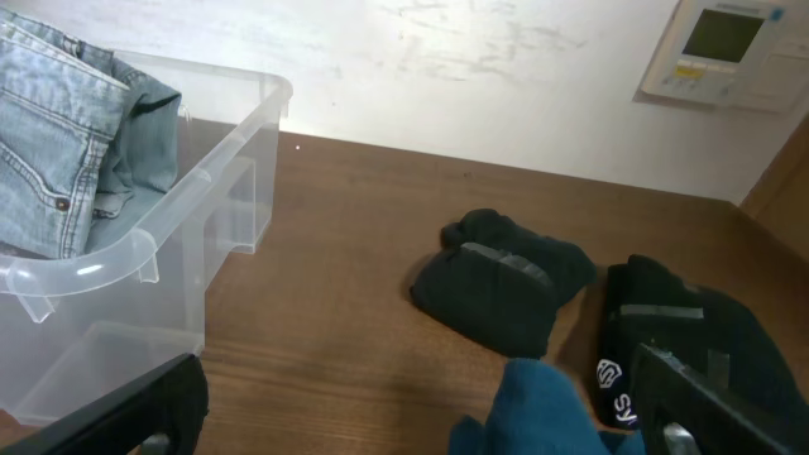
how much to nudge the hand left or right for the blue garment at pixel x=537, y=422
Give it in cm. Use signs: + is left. -5.2
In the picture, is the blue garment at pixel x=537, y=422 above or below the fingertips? below
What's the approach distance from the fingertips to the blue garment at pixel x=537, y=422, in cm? 3.9
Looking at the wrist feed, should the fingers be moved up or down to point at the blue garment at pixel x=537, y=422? down
